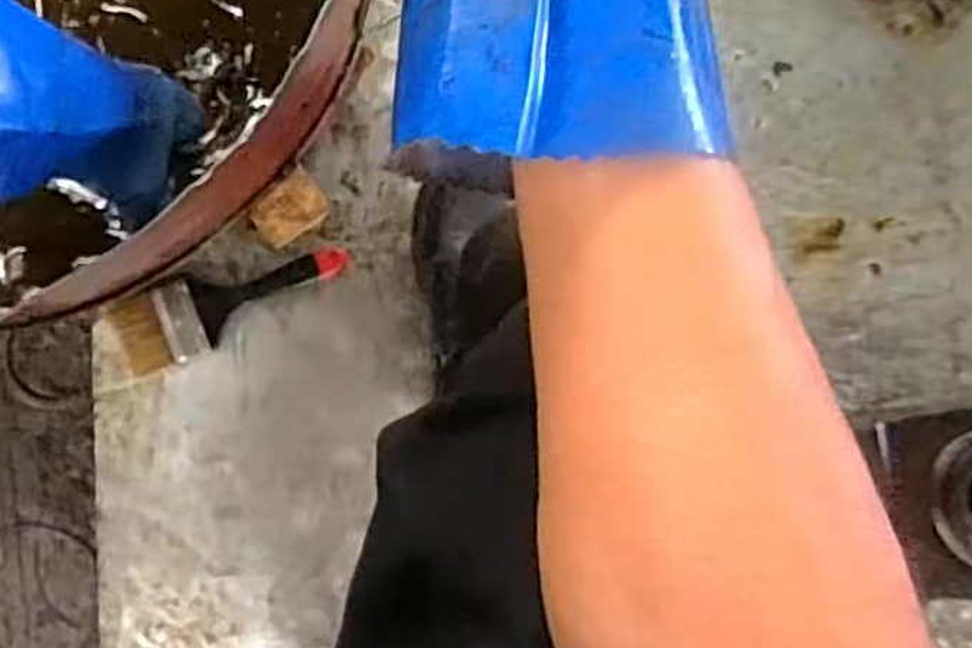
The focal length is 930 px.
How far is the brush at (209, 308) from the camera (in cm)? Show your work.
Opposite edges: (116, 344), (351, 255)
Actual size across the line of sight ≈ 21.6 cm
Size in the image = √((351 − 116)² + (344 − 255)²) = 251 px
Distance from the camera = focal length × actual size / size in the image = 930 × 21.6 / 251 = 80.0 cm
